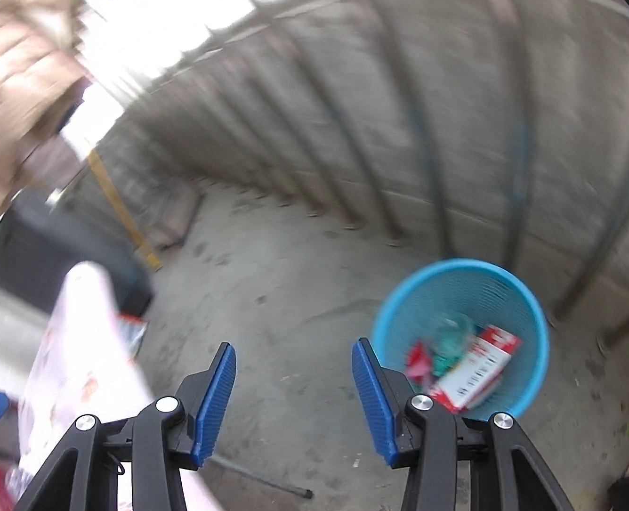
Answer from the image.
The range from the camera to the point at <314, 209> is 91 centimetres.
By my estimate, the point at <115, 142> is 127 centimetres from the camera.
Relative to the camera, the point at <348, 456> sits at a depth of 50 centimetres.
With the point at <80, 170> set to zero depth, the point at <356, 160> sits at -48 centimetres.
